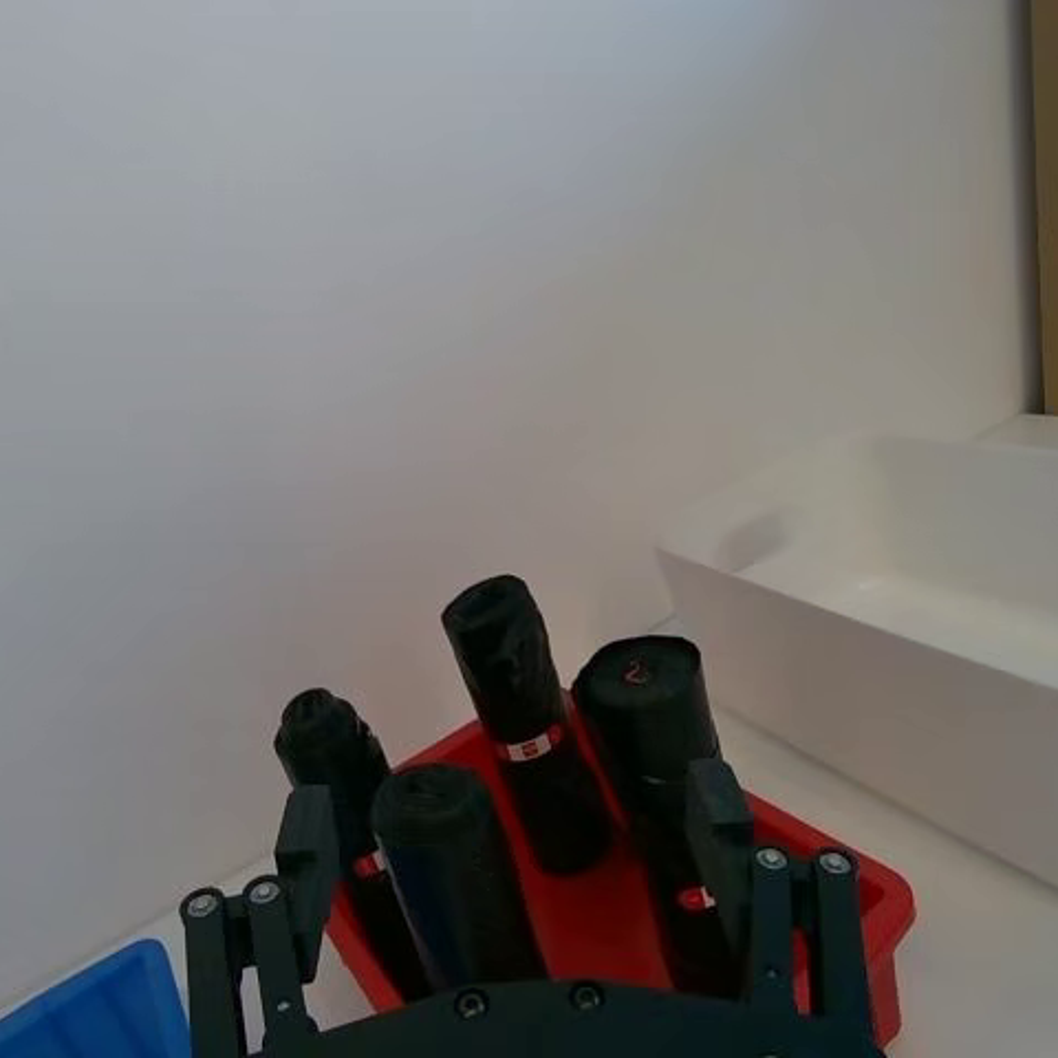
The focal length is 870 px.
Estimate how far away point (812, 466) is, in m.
0.596
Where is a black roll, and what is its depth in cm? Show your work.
Location: (439, 832)
Edges: (399, 900), (513, 859)
Apparent size = √((513 - 399)² + (900 - 859)²) = 121 px
Actual size ≈ 4.0 cm
Depth = focal length · actual size / apparent size = 870 · 4.0 / 121 = 28.8 cm
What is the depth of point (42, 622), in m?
0.456
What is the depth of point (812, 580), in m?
0.609
